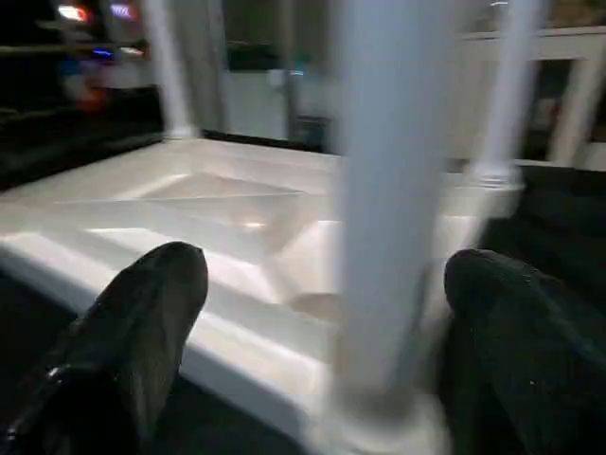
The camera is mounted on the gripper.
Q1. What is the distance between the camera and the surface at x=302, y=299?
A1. It's roughly 278 mm from the lens.

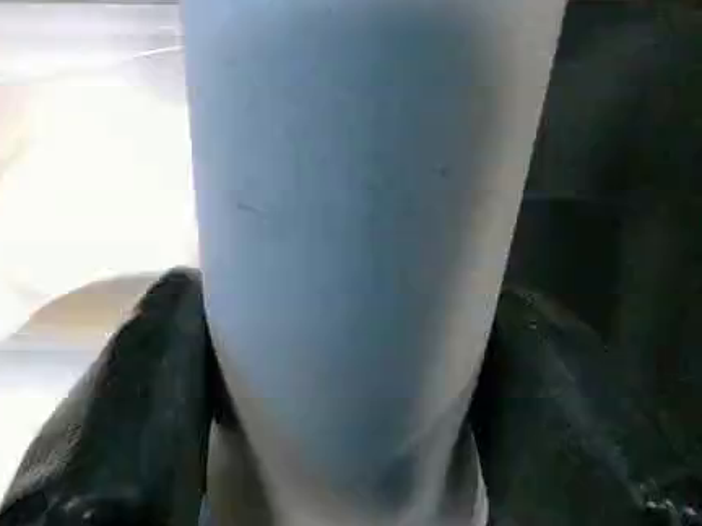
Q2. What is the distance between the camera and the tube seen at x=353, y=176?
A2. It's roughly 53 mm from the lens.

